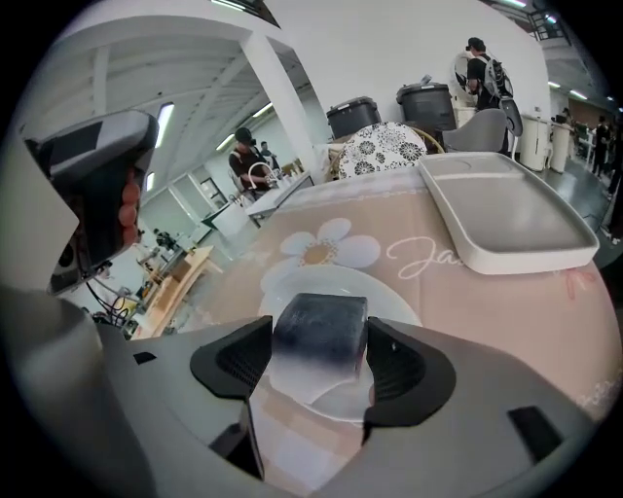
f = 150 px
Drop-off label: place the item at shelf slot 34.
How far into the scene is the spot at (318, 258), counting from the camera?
It's about 208 mm away.
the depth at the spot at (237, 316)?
Approximately 185 mm.
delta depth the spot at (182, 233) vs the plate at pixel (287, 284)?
The spot at (182, 233) is farther by 3833 mm.
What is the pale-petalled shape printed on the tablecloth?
A flower.
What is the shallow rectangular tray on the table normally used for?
It is normally used for holding or carrying items.
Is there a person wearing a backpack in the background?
Yes, a person in the background is wearing a backpack.
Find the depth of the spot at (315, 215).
Somewhere near 307 mm.
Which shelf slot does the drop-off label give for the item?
The label gives shelf slot 34.
